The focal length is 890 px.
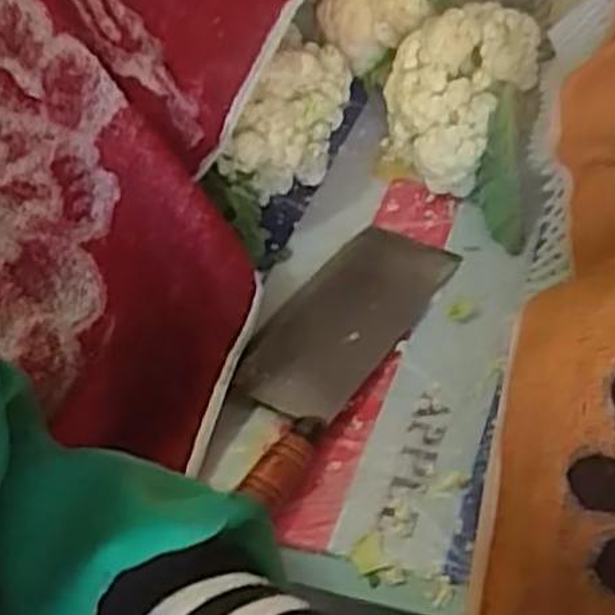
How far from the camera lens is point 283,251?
0.657 metres

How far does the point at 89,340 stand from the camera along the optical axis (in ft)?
1.608

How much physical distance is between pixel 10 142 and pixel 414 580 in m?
0.315

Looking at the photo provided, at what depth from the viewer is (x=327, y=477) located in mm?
522

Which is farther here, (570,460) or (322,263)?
(322,263)

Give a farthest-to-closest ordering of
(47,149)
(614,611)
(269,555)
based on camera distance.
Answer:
(47,149)
(614,611)
(269,555)

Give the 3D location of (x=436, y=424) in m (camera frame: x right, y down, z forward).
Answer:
(0.079, 0.072, 0.540)

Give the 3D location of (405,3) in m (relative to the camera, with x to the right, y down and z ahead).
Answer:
(0.074, -0.228, 0.676)

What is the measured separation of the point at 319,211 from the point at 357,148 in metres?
0.091

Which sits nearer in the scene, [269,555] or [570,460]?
[269,555]

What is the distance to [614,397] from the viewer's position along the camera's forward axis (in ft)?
1.354

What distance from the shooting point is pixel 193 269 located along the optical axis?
0.526 meters

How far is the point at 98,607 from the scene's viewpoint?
0.268m

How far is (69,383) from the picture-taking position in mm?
491

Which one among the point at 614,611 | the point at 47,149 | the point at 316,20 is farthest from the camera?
the point at 316,20

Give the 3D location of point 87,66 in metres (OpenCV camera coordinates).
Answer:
(-0.117, -0.129, 0.504)

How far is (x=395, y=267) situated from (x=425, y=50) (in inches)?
6.21

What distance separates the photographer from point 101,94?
50.4cm

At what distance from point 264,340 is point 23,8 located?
0.773ft

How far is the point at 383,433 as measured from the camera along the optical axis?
54.4cm

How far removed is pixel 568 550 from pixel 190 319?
0.246 m

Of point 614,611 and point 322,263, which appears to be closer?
point 614,611

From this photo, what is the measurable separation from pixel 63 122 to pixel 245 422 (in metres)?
0.201
